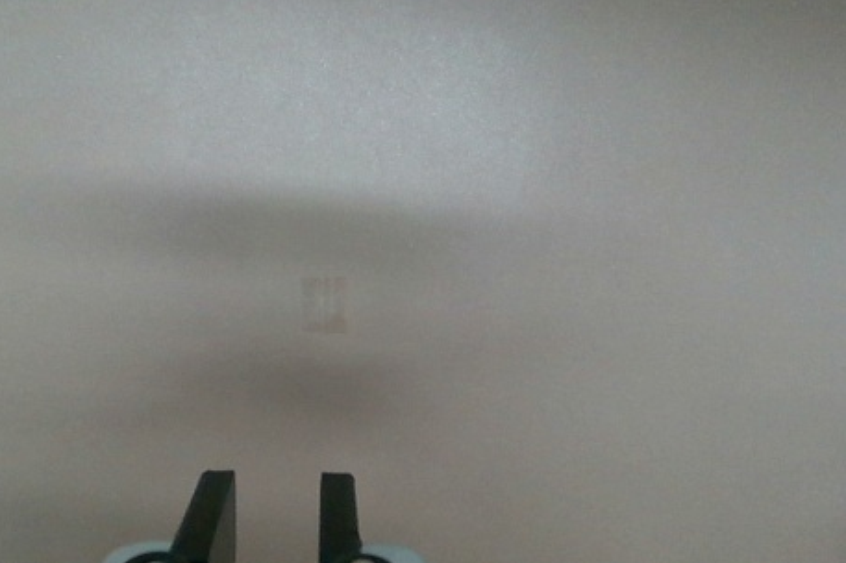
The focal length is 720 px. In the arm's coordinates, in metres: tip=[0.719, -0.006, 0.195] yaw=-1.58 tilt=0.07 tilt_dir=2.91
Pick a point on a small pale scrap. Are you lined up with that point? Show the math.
Small pale scrap: at (324, 291)
Going straight down, the gripper lands at: (306, 303)
Gap right in the picture ≈ 0.009 m
Gap up in the picture ≈ 0.006 m
Picture right, in the arm's axes = (cos(yaw), sin(yaw)) = (cos(-1.58), sin(-1.58)) = (-0.009, -1.000)
Picture up, in the arm's axes = (-sin(yaw), cos(yaw)) = (1.000, -0.009)
Move = gap right × picture right + gap up × picture up = 0.009 × (-0.009, -1.000) + 0.006 × (1.000, -0.009) = (0.006, -0.009) m
New position = tip + move = (0.719, -0.006) + (0.006, -0.009) = (0.725, -0.015) m
Length of the move = √(0.006² + (-0.009)²) = 0.011 m
Lined up (within 0.02 m)? 0.011 < 0.02, so yes
